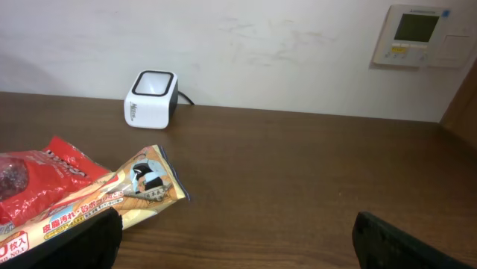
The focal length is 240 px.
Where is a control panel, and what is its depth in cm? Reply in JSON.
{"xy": [418, 36], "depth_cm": 55.4}
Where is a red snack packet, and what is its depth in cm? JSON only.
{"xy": [38, 175], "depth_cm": 27.6}
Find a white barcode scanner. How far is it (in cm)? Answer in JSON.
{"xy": [151, 99], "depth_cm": 47.8}
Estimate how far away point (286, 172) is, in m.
0.41
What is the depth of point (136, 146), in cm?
44.2
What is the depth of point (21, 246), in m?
0.23
